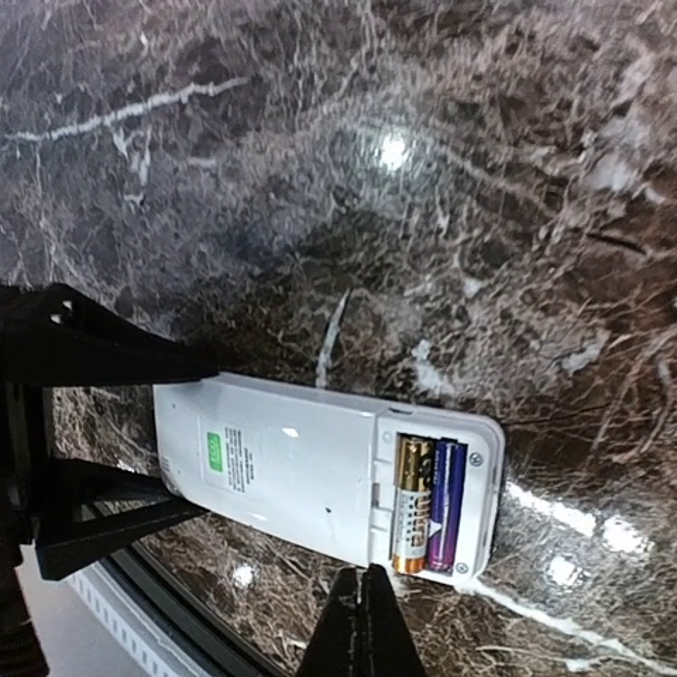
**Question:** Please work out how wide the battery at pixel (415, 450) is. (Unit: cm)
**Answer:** About 1 cm across.

